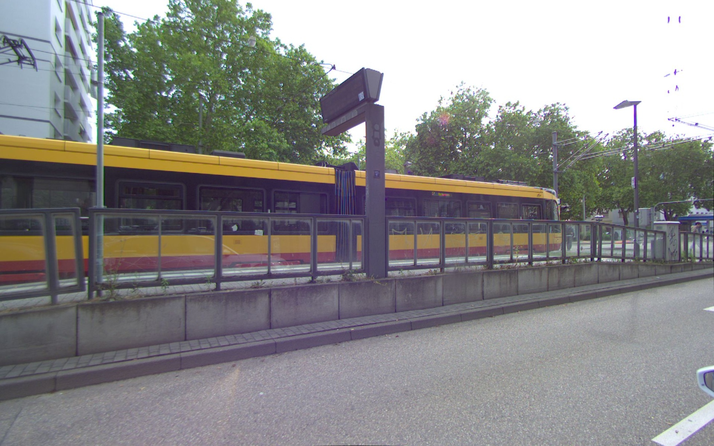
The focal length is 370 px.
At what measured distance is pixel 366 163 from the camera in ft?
18.6

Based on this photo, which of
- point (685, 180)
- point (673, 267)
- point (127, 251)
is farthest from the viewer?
point (685, 180)

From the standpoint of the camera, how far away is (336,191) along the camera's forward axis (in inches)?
470

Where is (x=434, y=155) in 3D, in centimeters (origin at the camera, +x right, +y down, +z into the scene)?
(1100, -990, 5377)

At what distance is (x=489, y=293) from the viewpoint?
6873 millimetres

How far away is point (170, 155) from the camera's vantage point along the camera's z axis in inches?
371

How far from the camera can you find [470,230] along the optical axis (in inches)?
588

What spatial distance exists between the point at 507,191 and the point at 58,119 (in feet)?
114

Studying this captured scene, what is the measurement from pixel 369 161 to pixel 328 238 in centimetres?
623

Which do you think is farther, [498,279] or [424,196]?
[424,196]

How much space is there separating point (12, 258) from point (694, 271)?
17.5 meters

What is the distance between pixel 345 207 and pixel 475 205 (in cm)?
911

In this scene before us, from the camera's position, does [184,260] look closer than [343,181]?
Yes

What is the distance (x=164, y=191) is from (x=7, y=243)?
4248 millimetres

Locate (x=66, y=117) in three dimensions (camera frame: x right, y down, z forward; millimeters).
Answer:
(-24752, -8767, 30871)

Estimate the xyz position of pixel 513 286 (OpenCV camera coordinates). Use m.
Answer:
(3.04, 1.15, 7.22)

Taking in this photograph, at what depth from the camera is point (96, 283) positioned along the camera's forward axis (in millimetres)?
3885

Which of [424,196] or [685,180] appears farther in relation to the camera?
[685,180]

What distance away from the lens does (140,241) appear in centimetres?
904

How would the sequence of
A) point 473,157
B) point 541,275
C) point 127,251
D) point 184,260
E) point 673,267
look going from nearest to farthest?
point 541,275 → point 127,251 → point 184,260 → point 673,267 → point 473,157

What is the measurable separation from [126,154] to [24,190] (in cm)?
343

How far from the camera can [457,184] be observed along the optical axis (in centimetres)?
1476

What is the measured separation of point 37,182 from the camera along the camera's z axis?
389 inches
